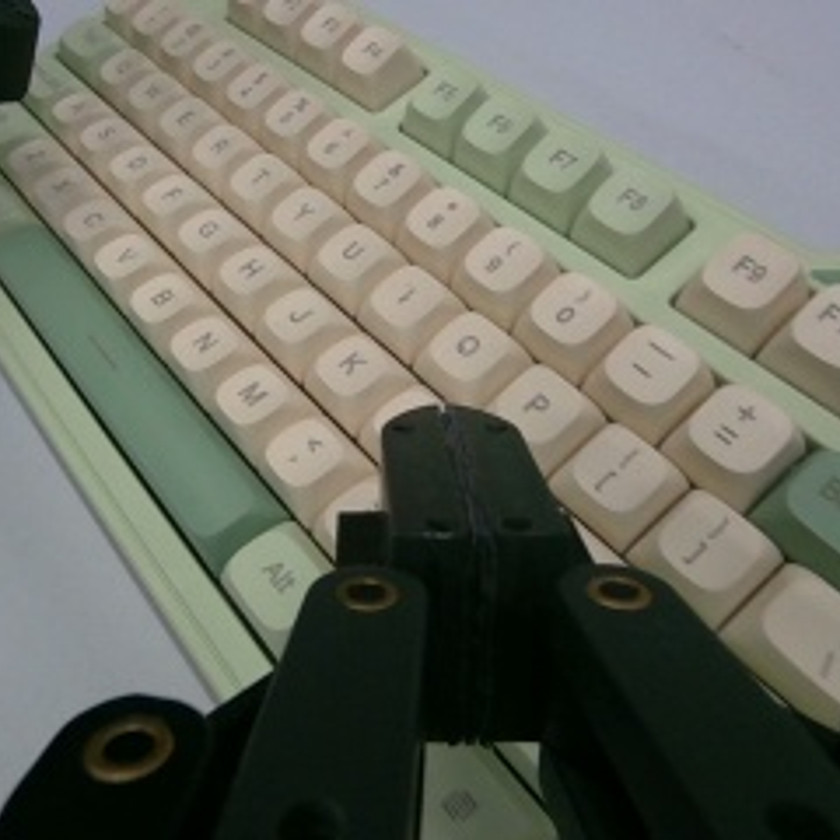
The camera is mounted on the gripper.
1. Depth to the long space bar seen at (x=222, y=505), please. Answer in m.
0.143 meters
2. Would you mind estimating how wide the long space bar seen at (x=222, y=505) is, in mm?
18 millimeters
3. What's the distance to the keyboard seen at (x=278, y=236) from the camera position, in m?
0.179 meters
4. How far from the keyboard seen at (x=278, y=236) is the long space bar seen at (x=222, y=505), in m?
0.070 meters
